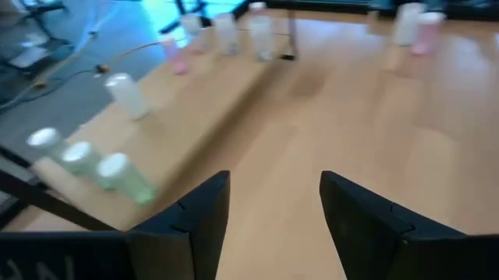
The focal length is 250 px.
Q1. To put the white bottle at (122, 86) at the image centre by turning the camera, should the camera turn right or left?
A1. left

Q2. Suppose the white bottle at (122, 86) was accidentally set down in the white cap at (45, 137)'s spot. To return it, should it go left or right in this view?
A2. right

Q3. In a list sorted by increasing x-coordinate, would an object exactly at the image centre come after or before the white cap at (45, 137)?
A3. after

